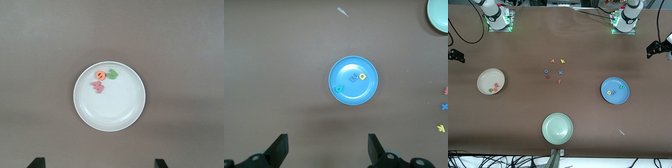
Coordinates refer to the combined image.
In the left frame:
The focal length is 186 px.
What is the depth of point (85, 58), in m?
0.513
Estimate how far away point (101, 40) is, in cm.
50.1
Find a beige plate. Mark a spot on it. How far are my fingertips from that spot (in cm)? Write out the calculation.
Where the fingertips would meet: pixel (101, 162), depth ~ 16.4 cm
Beige plate: pixel (112, 109), depth ~ 54.1 cm
Ahead = object depth - fingertip depth = 54.1 - 16.4 = 37.7 cm
Right of the fingertips ~ 0.8 cm
Down from the fingertips ~ -1.9 cm
Distance = sqrt(ahead**2 + right**2 + down**2) = sqrt(37.7**2 + 0.8**2 + (-1.9)**2) = 37.8 cm
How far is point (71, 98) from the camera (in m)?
0.539
